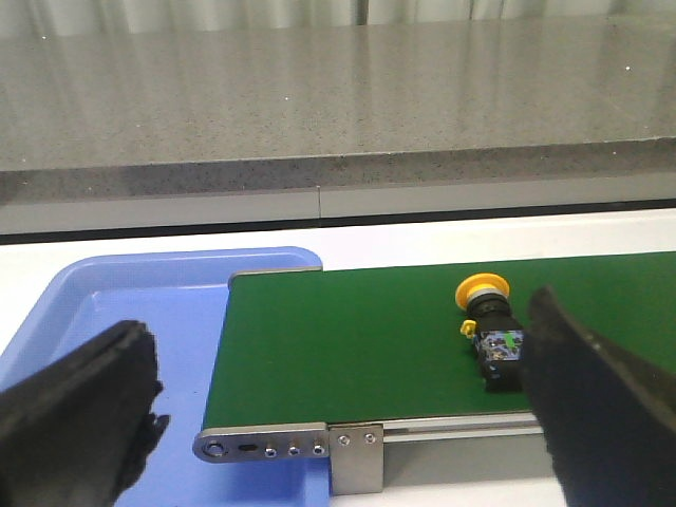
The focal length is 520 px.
- pixel column 199, row 338 depth from viewpoint: 47.3 cm.
- foreground pick, pixel column 19, row 433 vs pixel column 524, row 491: Pixel column 19, row 433.
- pixel column 502, row 443 z-depth: 37.8 cm.
- pixel column 631, row 391 distance from viewpoint: 7.1 cm.
- distance camera to pixel column 451, row 152: 57.6 cm.
- camera range to pixel column 417, row 326: 38.1 cm.
